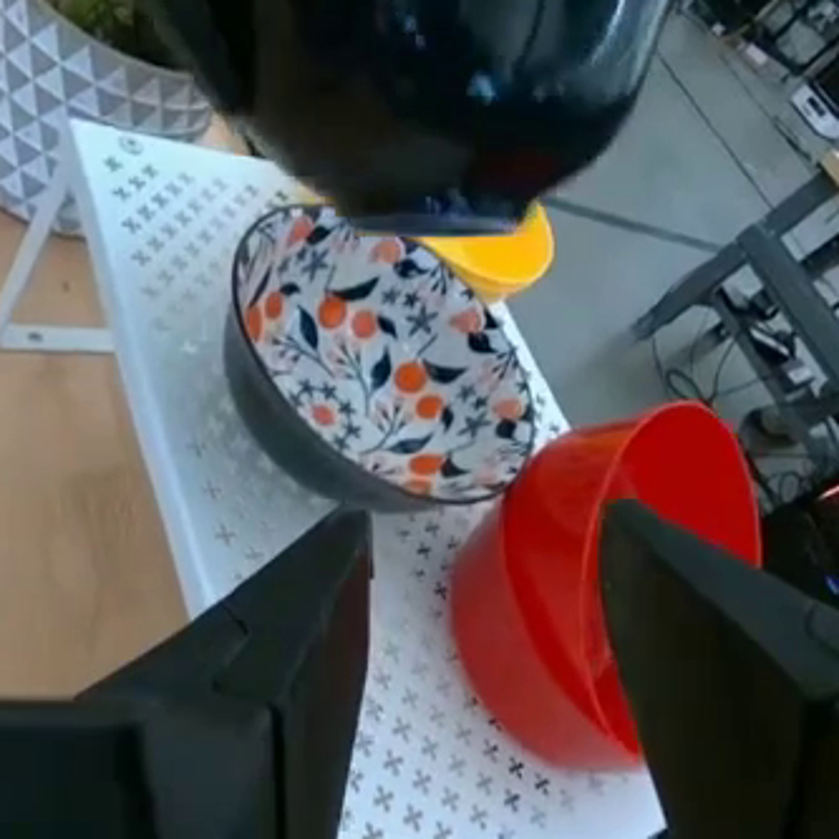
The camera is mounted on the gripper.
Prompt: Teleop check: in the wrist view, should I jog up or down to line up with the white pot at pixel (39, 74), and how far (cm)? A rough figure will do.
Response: Up: 6 centimeters

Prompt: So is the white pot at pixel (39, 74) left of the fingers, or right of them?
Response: Left

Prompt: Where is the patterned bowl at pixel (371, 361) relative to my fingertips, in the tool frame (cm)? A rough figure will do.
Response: Left: 2 centimeters; down: 5 centimeters; forward: 21 centimeters

